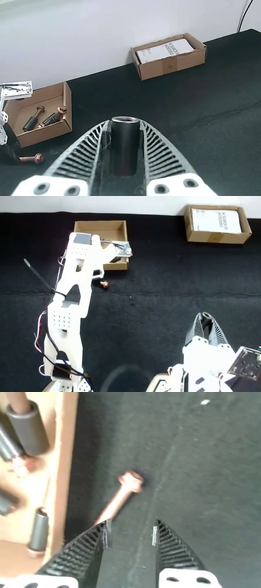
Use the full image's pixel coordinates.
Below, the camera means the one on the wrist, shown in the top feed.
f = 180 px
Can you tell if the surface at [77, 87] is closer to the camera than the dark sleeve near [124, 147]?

no

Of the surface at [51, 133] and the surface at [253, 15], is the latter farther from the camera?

yes

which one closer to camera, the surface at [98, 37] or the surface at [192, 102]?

surface at [192, 102]

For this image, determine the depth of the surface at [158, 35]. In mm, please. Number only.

547

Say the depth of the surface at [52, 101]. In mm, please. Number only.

492

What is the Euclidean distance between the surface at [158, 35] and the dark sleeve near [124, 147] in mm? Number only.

485

